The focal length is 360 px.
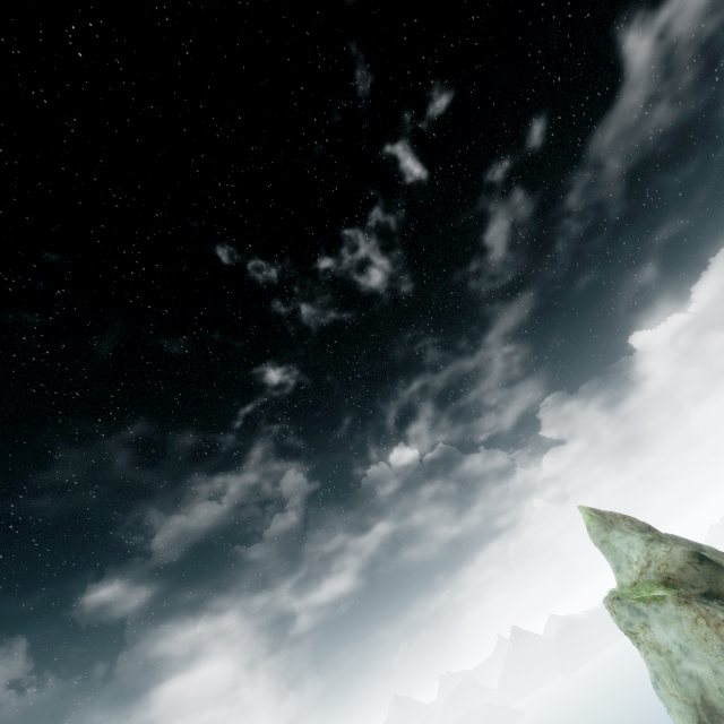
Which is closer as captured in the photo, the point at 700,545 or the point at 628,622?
the point at 628,622

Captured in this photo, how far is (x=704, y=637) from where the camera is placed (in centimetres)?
2595

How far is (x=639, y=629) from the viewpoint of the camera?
1141 inches

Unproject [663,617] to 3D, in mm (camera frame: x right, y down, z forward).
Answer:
(23332, 19742, 28016)

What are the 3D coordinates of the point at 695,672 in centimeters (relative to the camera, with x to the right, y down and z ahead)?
(2364, 2204, 2569)

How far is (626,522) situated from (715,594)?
8.23m

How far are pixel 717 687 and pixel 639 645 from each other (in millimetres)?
4657

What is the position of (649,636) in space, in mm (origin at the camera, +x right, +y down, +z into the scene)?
(22567, 21503, 28375)

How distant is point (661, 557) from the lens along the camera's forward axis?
30.0m

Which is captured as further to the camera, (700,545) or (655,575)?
(700,545)

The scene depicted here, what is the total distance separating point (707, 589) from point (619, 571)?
574 cm

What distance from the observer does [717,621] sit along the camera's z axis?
25953mm

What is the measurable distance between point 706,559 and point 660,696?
34.9 feet

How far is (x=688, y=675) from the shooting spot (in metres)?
25.9

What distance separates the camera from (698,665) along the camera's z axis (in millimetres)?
25641

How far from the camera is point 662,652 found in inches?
1081

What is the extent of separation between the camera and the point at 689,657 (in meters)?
26.1

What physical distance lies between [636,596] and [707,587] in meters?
4.88

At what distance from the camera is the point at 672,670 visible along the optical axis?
2661 cm

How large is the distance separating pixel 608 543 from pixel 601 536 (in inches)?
30.4
